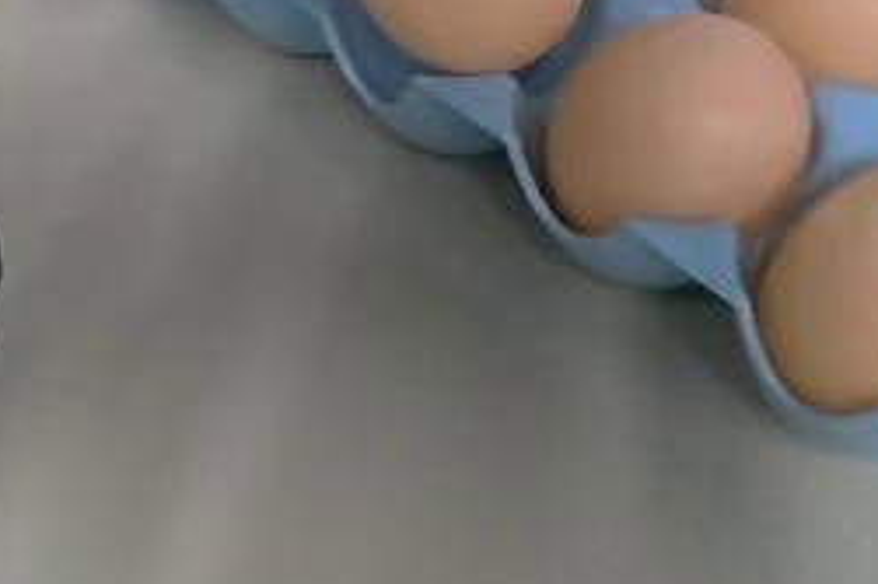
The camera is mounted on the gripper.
So how far away from us is the smooth pale orange-tan egg at pixel [683, 120] in this picture? In mm, please.
=> 222 millimeters
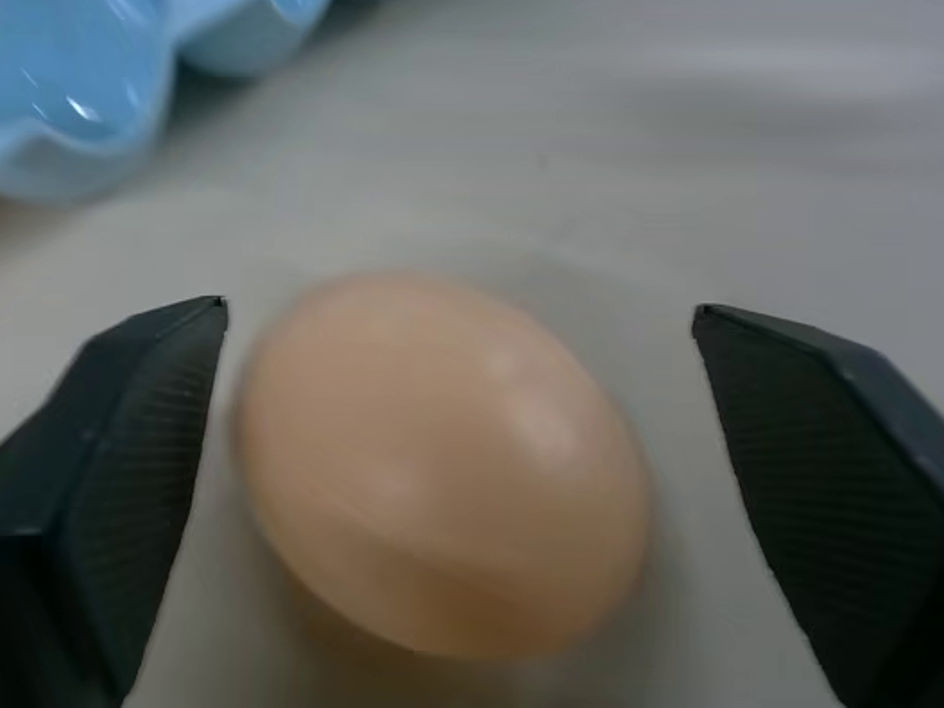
So how far away from us is the smooth pale orange-tan egg at pixel [446, 483] in this picture? In mm, please.
=> 77 millimeters
